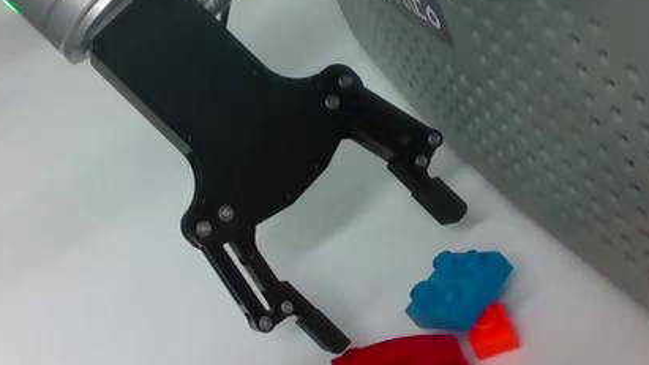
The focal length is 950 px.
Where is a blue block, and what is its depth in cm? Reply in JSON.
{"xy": [468, 282], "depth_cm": 35.0}
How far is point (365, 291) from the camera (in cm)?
38.9
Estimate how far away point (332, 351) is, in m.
0.36
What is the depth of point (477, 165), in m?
0.39
